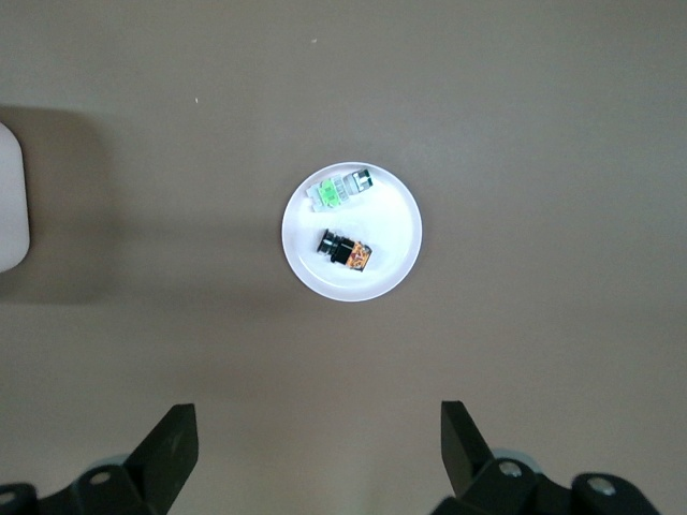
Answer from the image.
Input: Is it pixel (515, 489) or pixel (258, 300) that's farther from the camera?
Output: Pixel (258, 300).
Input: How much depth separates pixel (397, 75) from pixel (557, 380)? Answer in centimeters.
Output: Approximately 8.0cm.
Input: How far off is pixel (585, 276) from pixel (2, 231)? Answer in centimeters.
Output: Approximately 74.8cm.
